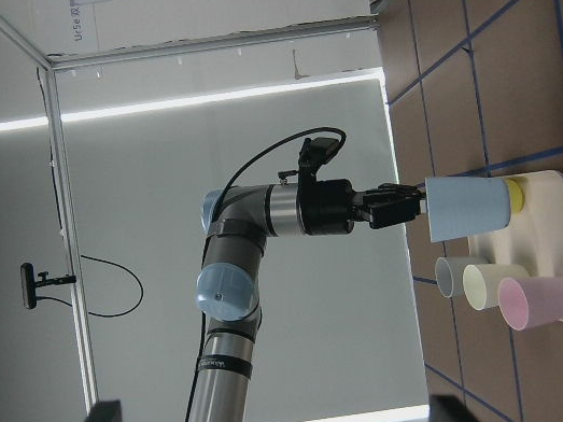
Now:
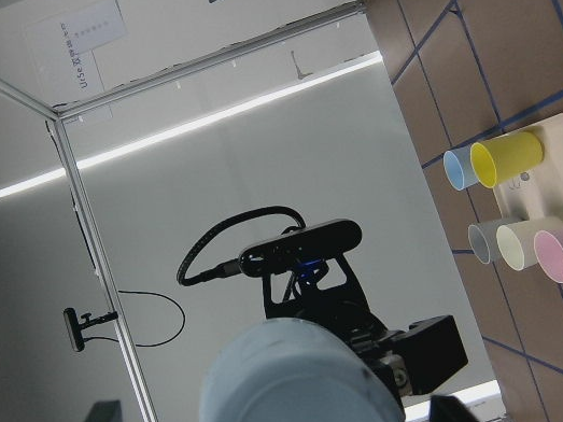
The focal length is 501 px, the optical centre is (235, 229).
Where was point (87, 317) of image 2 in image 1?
[44, 275]
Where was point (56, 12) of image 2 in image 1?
out of view
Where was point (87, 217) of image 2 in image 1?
[62, 175]
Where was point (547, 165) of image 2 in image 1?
[524, 216]
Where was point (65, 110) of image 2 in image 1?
[59, 61]
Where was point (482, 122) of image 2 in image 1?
[470, 161]
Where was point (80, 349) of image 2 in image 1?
[31, 307]
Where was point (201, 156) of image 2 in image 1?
[185, 135]
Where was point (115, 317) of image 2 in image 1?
[73, 281]
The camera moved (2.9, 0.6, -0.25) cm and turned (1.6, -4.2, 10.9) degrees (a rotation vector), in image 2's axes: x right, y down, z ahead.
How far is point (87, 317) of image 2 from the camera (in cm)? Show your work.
In image 1: (44, 275)
Lens distortion: small
Without the rotation = (44, 275) rotated by (-1.6, 4.2, -10.9) degrees = (97, 319)
Shift in x = 97 − 87 = 10 px
Pixels from centre = 97 − 235 = -138 px
Depth = (focal length × move right − pixels from centre × move ahead) ÷ shift = (501 × 2.9 − (-138) × (-0.25)) ÷ 10 = (1452.9 − 34.5) ÷ 10 = 1418.4 ÷ 10 = 141.8 cm
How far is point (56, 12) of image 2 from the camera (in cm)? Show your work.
In image 1: out of view, so can't triangulate
Depth by eye ≈ 273.3 cm
